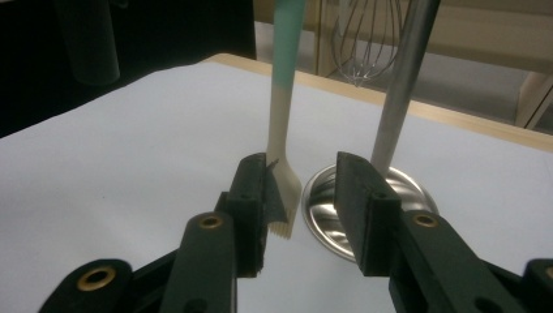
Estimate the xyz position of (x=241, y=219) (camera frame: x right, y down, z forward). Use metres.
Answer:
(-0.009, 0.017, 0.075)

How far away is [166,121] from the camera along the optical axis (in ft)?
1.498

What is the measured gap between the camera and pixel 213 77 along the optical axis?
57.3 centimetres

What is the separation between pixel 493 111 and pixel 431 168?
1652mm

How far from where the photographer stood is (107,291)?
0.052 metres

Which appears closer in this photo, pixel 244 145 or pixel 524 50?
pixel 244 145

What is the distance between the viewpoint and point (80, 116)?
47.4 cm

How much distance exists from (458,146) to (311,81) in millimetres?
300

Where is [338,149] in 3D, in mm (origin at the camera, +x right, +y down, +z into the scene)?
(87, -10, 397)

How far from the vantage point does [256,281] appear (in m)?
0.259

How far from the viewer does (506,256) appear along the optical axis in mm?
269

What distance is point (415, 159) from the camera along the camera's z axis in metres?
0.376

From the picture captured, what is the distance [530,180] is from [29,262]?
0.560 m

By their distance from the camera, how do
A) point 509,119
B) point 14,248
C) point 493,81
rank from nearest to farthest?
point 14,248, point 509,119, point 493,81

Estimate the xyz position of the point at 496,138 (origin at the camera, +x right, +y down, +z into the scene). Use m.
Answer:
(0.315, -0.025, 0.403)

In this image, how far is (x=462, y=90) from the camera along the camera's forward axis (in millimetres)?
1806

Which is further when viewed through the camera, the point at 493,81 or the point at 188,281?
the point at 493,81

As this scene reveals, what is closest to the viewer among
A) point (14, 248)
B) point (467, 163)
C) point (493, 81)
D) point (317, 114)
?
point (14, 248)

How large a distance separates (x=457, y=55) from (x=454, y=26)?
0.144 metres

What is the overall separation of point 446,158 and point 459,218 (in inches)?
3.96

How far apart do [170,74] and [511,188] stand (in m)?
0.597

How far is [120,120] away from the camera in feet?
1.519

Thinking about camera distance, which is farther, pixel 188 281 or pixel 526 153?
pixel 526 153
